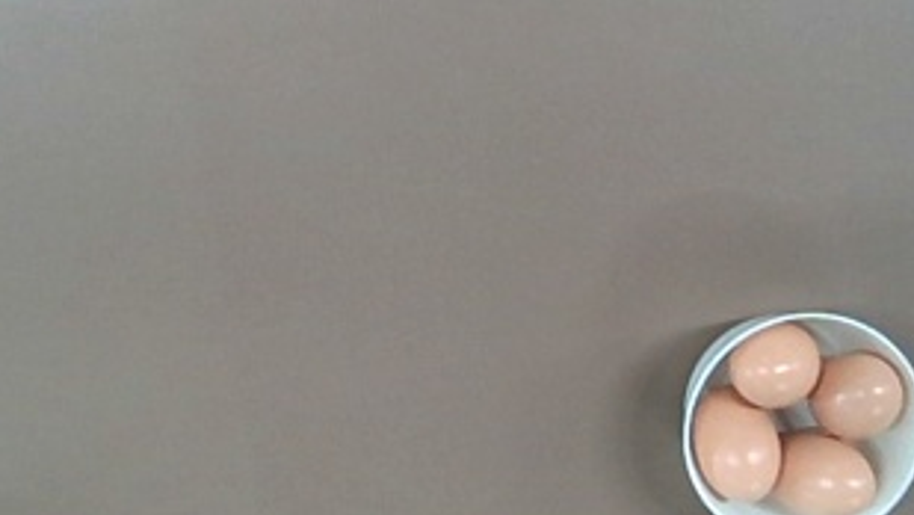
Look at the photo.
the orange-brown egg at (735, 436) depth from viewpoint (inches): 21.6
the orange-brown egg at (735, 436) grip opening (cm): 4.0
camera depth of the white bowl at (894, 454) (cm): 55.6
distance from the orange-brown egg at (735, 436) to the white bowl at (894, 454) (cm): 8.2
